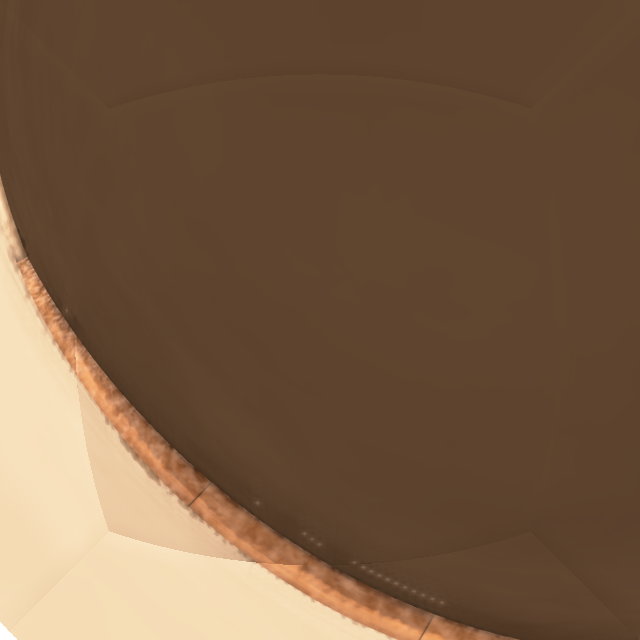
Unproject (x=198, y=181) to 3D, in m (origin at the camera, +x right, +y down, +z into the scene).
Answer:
(-0.057, -0.065, 0.128)

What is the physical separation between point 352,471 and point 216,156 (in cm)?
20.7

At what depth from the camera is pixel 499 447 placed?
114mm

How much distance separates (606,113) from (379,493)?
0.239 m

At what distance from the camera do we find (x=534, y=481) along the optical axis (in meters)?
0.111

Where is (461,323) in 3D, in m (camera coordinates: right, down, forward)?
(0.047, 0.001, 0.096)

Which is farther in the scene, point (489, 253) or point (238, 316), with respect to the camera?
point (238, 316)

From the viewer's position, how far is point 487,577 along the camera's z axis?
204mm

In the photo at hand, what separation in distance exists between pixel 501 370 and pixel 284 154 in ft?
0.349

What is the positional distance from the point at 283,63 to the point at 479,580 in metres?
0.425

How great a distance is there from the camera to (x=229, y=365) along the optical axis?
21.4 centimetres

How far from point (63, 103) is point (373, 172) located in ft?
1.015

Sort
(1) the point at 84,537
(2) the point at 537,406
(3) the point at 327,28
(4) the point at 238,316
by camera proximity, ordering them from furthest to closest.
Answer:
1. (4) the point at 238,316
2. (2) the point at 537,406
3. (3) the point at 327,28
4. (1) the point at 84,537

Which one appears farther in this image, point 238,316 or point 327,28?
point 238,316

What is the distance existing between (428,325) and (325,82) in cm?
8.6

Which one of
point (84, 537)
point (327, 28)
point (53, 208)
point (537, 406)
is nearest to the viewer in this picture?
point (84, 537)

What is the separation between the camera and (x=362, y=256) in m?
0.104

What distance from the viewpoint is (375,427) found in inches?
6.13

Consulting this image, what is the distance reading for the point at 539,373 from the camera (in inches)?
3.41

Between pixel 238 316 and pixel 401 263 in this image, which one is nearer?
pixel 401 263

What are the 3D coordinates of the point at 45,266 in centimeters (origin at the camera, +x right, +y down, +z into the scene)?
(-94.5, -18.4, 77.2)

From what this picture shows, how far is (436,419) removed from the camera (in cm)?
12.7

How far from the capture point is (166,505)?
157 mm
